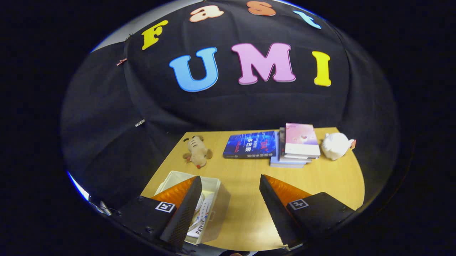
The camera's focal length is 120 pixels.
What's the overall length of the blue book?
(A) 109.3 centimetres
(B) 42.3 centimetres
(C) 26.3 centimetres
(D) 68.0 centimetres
C
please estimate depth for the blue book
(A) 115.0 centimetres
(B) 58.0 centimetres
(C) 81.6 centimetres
B
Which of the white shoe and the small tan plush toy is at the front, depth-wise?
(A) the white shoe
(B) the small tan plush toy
A
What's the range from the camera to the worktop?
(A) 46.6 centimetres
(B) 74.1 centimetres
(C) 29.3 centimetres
A
